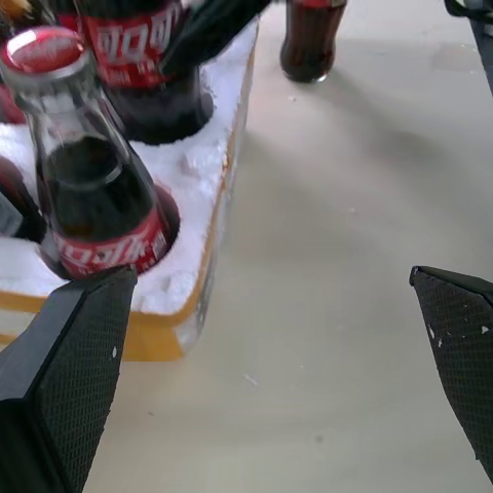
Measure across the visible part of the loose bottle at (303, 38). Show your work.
Real size ≈ 4.8 cm
Endpoints: (284, 36), (335, 43)
Size in the image = sqrt((335 - 284)^2 + (43 - 36)^2) = 51 px
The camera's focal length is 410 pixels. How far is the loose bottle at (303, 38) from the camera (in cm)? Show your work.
Depth = focal length * real size / size in the image = 410 * 4.8 / 51 = 38.6 cm
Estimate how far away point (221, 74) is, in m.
0.250
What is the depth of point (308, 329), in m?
0.259
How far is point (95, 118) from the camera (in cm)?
13.3
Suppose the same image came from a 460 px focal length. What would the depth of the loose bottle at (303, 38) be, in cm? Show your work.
Depth = focal length * real size / size in the image = 460 * 4.8 / 51 = 43.3 cm
